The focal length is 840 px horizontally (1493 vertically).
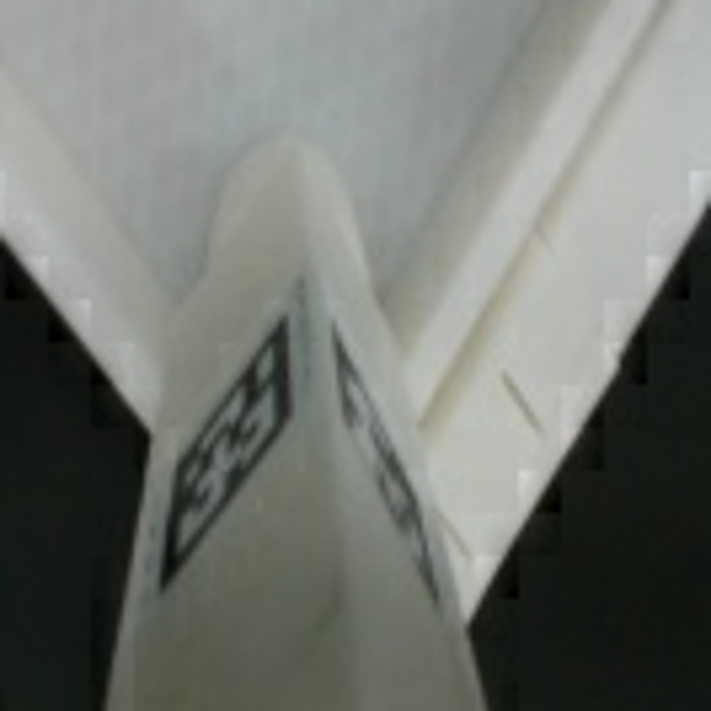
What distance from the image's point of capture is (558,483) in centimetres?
19.9

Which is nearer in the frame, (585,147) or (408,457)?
(408,457)

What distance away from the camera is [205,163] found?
6.91 inches

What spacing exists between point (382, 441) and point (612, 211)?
0.070m

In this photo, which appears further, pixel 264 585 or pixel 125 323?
pixel 125 323

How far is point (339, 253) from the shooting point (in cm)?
13.3

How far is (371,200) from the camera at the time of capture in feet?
0.592

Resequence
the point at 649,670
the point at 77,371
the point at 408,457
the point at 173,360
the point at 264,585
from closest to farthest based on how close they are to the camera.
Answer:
the point at 264,585
the point at 408,457
the point at 173,360
the point at 77,371
the point at 649,670

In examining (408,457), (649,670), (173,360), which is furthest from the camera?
(649,670)

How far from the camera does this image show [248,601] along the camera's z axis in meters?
0.076

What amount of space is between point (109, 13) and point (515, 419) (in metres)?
0.092

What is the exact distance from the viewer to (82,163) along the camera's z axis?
0.568 feet

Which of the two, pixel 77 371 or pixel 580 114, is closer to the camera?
pixel 580 114

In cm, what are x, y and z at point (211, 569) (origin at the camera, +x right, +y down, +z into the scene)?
(-1.5, 1.2, 8.6)

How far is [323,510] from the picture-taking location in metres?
0.075

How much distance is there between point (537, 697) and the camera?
0.211m

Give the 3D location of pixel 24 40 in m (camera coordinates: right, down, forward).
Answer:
(-0.067, -0.036, 0.167)

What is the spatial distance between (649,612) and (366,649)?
0.535 ft

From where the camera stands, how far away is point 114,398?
0.186 metres

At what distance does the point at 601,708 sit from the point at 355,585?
16.3 cm

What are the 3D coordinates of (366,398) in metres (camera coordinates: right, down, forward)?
(0.001, 0.003, 0.105)

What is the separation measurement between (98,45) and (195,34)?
19 millimetres

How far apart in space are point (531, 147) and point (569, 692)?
0.091 meters
